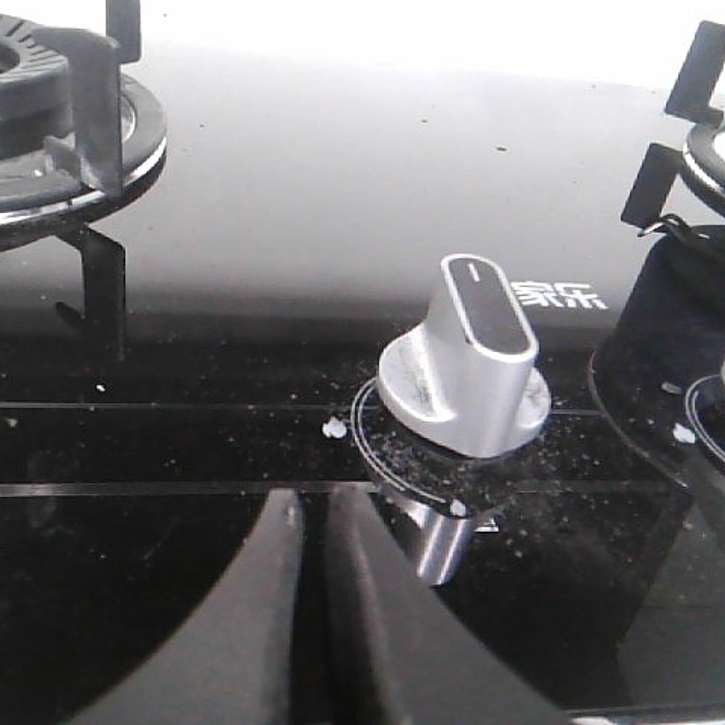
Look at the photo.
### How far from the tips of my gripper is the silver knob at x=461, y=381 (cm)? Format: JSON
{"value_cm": 6.6}

